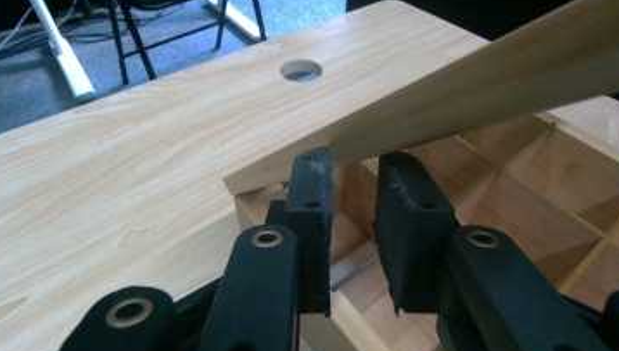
> Measured from the camera, is the point at (59,99) farther than the point at (282,90)? (Y/N)
Y
> Check whether the distance from the camera to the point at (134,61) exceeds 80 cm. (Y/N)
Y
> Estimate how far from the lens the point at (180,68) is. In centimetres, please. Number only.
156.0
> How much more remote from the camera is the point at (42,163) than the point at (557,177), in centimetres? Number only.
6.7
> The point at (59,196): less than 20 cm from camera? (Y/N)
N
> Now find how far the point at (180,68) is from the point at (42,163). In centimetres, please. Number only.
132.6
